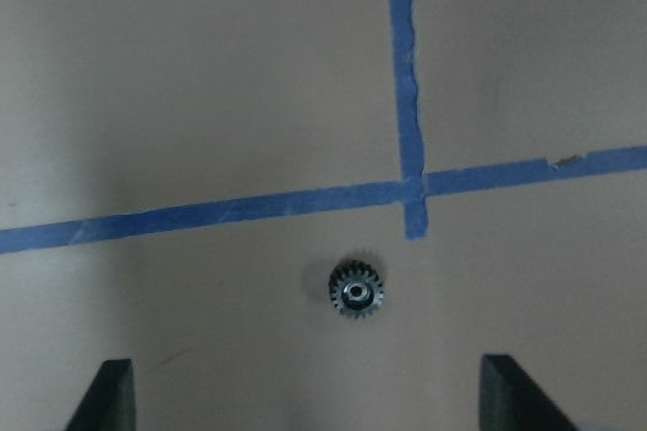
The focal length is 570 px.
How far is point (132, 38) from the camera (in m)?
0.22
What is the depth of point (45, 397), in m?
0.25
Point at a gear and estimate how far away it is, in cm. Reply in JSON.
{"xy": [355, 282], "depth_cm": 23.0}
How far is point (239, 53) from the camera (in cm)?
22.2
